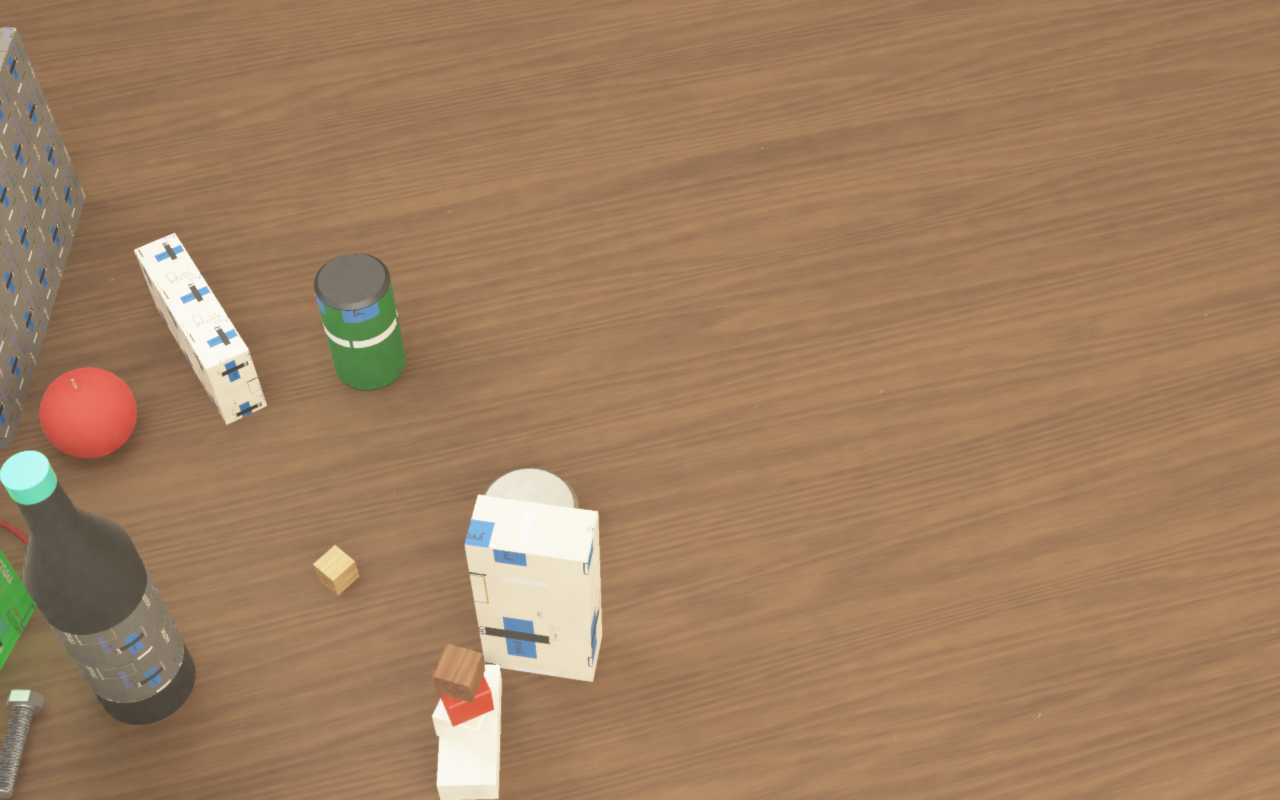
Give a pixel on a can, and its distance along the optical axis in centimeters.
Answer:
(360, 321), 127.8 centimeters

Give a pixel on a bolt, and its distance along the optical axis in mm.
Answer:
[16,735], 1135 mm

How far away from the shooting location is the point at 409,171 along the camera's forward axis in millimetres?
1532

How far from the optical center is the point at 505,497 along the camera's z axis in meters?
1.249

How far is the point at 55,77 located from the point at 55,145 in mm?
230

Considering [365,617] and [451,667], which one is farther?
[365,617]

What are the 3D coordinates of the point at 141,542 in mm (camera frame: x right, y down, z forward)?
(-426, 122, 1261)

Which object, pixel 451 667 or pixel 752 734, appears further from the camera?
pixel 752 734

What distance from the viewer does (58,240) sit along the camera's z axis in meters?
1.432

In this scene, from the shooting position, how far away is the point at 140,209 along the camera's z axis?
149.7 cm

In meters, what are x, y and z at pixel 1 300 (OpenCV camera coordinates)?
(-0.563, -0.088, 1.300)

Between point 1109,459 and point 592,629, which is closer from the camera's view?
point 592,629

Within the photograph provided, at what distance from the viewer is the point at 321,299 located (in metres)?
1.270

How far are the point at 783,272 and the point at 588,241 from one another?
7.75 inches

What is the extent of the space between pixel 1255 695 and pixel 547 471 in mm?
605

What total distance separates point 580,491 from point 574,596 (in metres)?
0.227

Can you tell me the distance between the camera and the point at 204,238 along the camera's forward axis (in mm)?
1473

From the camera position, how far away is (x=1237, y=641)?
47.64 inches

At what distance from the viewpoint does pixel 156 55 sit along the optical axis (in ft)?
5.376
